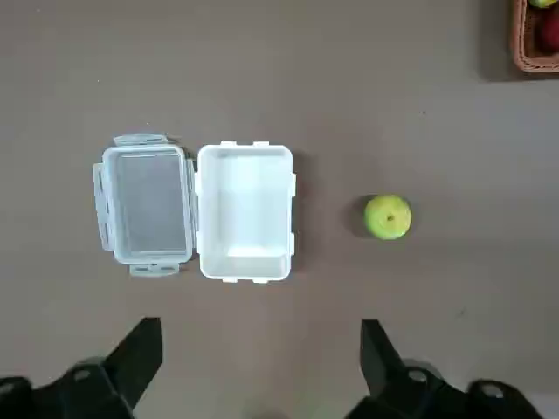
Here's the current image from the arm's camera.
### How far back from the lens is the surface at (541, 236) (centimetres)? Digits only.
63.8

### Camera distance of the surface at (222, 376) (centimetres)? Digits only.
70.1

### What is the direct line distance between the surface at (404, 382) and the surface at (397, 343) (centimetres)? Digits only.
65.4

### Work out how far the surface at (486, 108) is from the camera's viewpoint. Answer in centimetres. Digits only.
60.9

### What's nearer the camera in this picture, the surface at (118, 24) or the surface at (404, 382)?
surface at (404, 382)

### What's the camera's distance to the surface at (397, 343) (centimetres)? Digits only.
67.8

### What depth does the camera see the surface at (14, 320) at (centimetres)? Digits only.
69.6

